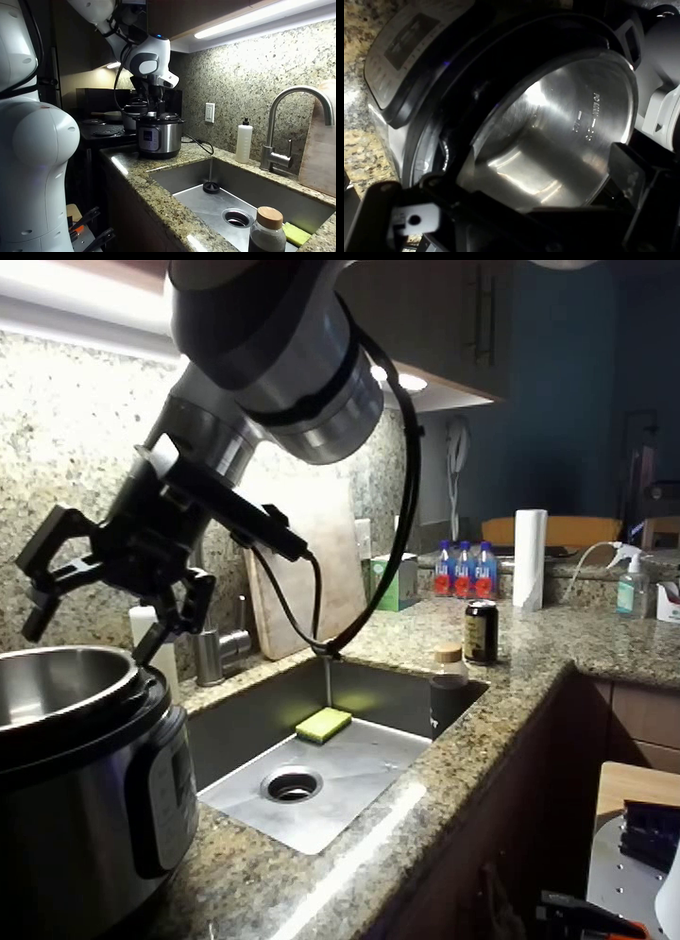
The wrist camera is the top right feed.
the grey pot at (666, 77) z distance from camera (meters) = 0.406
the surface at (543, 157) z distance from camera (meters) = 0.329
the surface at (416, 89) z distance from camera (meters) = 0.160
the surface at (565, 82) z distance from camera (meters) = 0.292
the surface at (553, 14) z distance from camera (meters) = 0.172
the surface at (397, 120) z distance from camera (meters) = 0.169
